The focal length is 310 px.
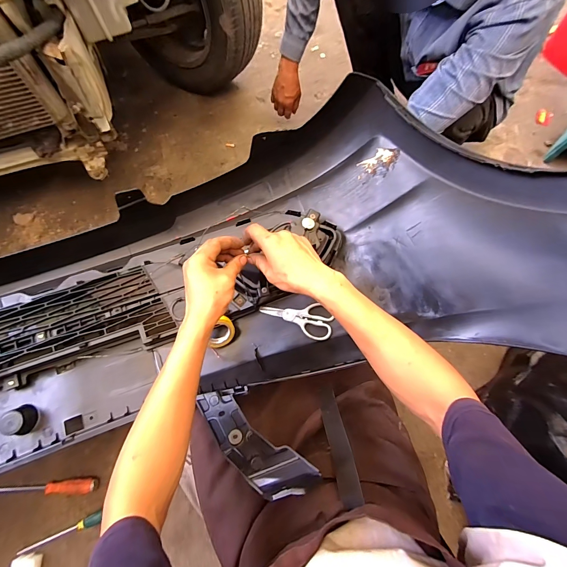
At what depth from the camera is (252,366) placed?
60.1 centimetres

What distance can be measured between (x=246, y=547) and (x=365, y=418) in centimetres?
28.0

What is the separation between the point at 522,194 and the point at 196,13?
1192mm

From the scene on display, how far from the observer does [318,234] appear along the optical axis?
0.583 m

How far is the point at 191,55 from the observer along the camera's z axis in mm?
1157

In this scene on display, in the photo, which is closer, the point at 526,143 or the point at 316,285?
the point at 316,285

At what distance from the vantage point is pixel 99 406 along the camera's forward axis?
0.600m

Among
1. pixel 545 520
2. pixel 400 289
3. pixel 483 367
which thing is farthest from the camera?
pixel 483 367

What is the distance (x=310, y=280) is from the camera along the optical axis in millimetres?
406

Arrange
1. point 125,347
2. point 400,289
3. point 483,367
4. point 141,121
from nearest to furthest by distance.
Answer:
1. point 400,289
2. point 125,347
3. point 483,367
4. point 141,121

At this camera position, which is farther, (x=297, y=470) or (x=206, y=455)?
(x=206, y=455)

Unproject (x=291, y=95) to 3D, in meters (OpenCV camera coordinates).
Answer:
(0.028, -0.637, 1.044)

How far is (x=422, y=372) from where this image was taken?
14.35 inches

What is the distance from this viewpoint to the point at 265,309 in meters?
0.656

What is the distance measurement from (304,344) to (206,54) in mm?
1115

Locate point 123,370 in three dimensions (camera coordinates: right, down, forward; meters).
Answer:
(-0.324, 0.177, 0.624)

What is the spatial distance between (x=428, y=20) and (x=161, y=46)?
0.968 m

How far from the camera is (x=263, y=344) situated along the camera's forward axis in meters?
0.632

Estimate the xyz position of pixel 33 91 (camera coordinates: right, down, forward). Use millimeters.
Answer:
(-533, -409, 657)

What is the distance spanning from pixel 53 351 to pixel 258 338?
1.282 ft

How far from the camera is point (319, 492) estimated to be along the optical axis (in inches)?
17.51

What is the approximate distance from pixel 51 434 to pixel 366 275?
668mm

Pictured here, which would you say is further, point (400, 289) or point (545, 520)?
point (400, 289)
